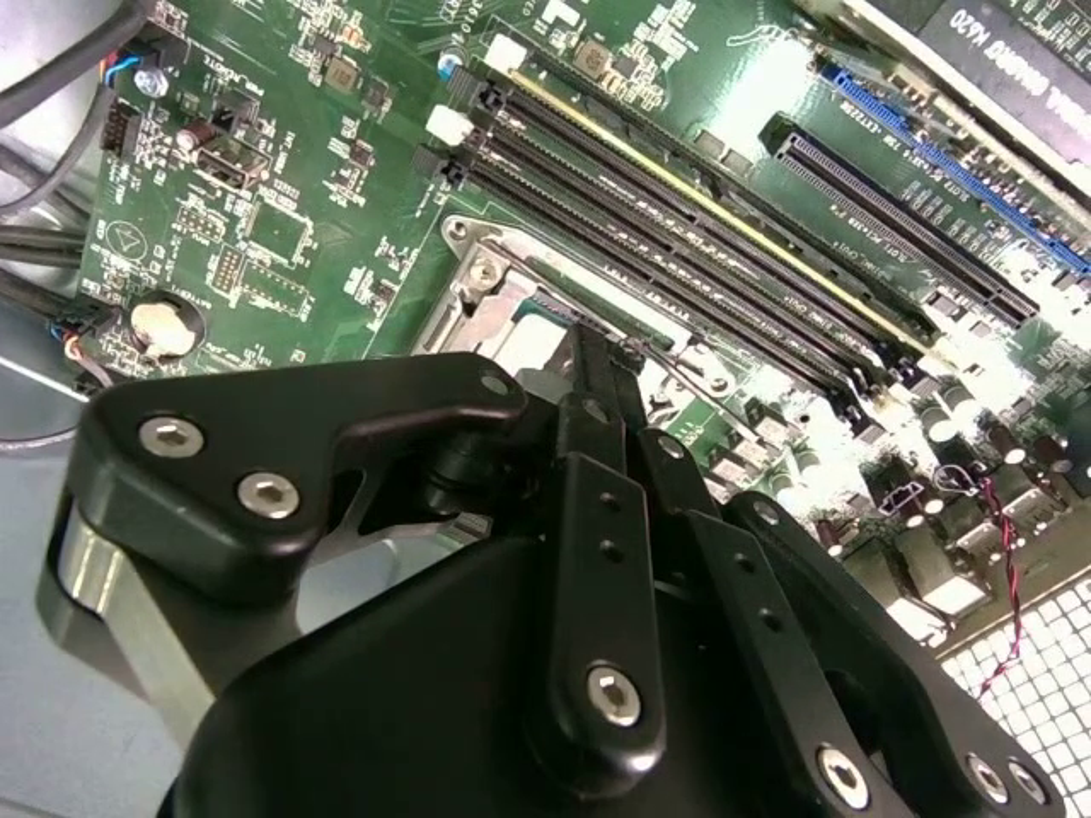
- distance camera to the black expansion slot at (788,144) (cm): 16.3
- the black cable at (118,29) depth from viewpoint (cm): 15.0
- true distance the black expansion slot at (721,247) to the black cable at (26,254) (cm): 21.9
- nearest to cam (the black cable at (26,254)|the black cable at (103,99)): black cable at (103,99)
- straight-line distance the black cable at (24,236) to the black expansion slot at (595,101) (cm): 18.8
